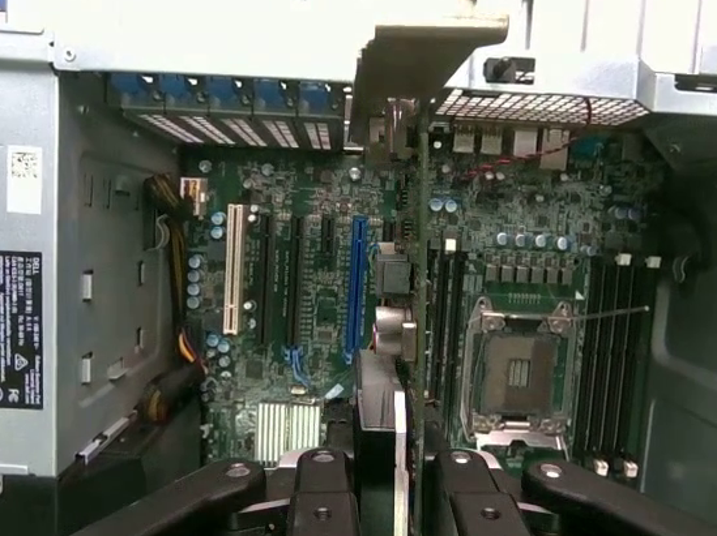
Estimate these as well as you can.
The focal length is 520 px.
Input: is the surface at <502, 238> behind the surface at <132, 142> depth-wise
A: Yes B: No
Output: A
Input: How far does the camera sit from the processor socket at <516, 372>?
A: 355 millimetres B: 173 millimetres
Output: A
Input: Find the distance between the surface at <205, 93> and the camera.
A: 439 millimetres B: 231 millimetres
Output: B
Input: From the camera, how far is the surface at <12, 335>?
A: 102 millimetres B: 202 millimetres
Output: B
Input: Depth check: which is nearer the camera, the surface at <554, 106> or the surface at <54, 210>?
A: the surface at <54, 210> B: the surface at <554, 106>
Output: A
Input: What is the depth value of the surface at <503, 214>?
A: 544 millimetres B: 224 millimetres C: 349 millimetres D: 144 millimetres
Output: C
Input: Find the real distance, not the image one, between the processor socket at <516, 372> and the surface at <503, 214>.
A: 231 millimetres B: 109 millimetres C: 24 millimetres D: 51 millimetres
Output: B
